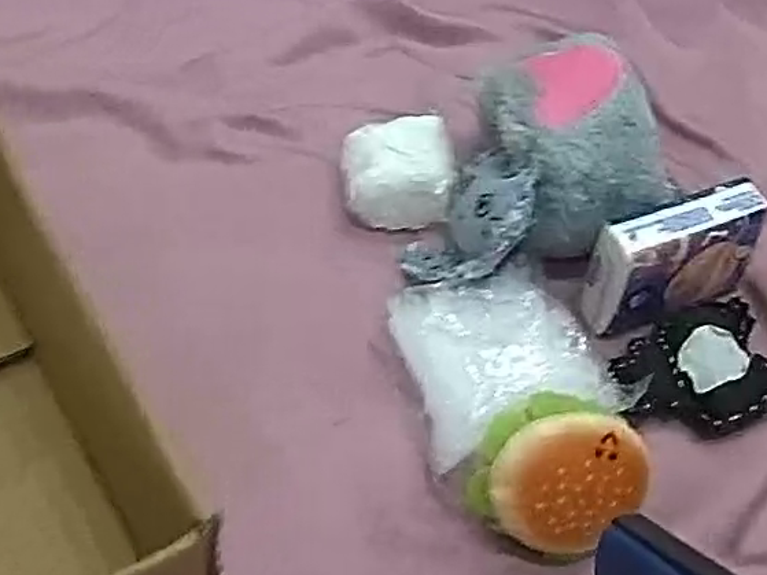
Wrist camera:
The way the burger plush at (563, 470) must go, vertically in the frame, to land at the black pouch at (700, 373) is up.
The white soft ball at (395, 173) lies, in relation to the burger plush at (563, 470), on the left side of it in the image.
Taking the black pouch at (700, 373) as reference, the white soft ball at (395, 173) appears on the left side in the photo.
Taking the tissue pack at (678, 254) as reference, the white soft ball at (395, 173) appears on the left side in the photo.
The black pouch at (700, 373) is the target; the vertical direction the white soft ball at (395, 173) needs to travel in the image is down.
